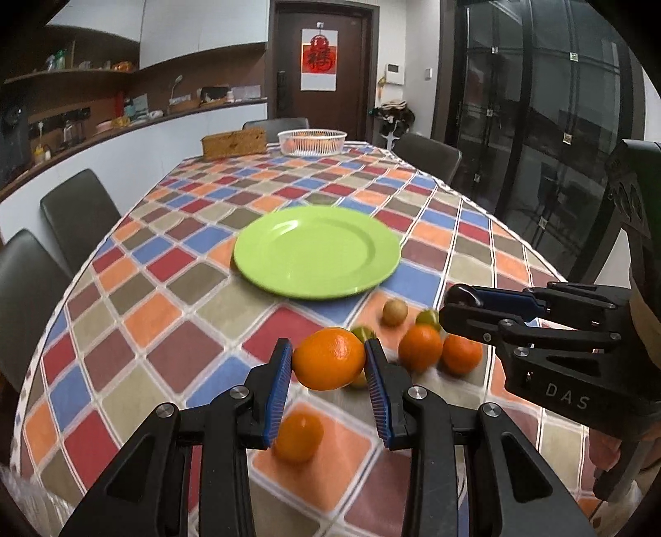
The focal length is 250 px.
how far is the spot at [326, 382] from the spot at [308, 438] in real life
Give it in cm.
7.0 cm.
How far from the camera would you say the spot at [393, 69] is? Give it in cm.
167.9 cm.
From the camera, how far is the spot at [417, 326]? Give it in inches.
8.0 in.
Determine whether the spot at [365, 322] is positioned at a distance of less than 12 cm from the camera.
Nope.
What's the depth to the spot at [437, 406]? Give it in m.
0.069 m.
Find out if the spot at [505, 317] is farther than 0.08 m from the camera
Yep.
